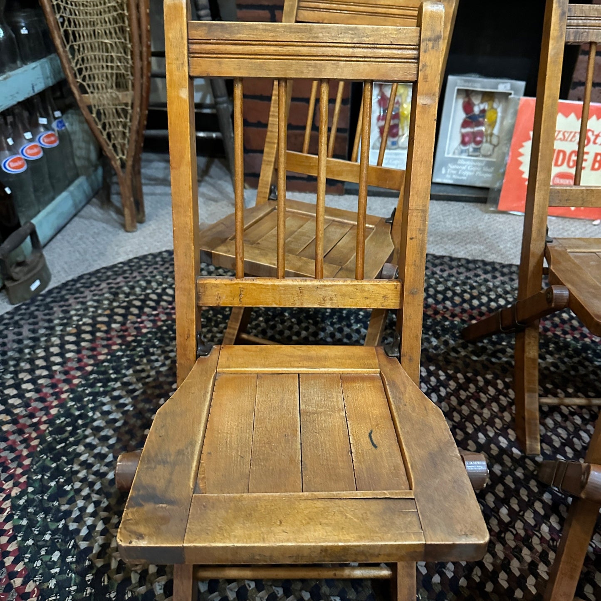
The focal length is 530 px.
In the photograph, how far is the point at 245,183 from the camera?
2451 millimetres

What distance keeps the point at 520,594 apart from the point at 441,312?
0.84 m

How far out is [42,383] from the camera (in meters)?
1.29

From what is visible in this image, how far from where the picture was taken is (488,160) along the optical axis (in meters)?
2.32

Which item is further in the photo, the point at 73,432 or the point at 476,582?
the point at 73,432

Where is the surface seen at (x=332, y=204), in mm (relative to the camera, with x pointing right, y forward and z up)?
(135, 2209, 399)

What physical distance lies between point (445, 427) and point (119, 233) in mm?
1640

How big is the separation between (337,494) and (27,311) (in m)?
1.28

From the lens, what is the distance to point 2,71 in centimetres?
158

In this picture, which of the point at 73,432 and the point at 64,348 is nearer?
the point at 73,432

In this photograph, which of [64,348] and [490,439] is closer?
[490,439]

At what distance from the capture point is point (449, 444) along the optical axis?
2.11 feet

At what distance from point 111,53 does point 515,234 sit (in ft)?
5.20

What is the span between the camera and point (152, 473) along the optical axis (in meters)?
0.60

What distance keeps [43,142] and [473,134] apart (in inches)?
67.5

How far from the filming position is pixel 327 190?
2.32 metres

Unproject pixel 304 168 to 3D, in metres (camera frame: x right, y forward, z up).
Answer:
(0.01, 1.27, 0.32)

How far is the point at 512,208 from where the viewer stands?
2.19 m

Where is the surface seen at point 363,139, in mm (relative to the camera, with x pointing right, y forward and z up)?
(91, 765, 232)

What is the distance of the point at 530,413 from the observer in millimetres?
1147

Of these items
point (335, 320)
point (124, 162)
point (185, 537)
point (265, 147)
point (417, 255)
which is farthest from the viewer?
point (124, 162)

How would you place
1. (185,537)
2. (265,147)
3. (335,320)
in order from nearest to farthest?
(185,537) < (265,147) < (335,320)

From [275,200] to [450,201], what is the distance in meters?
1.23
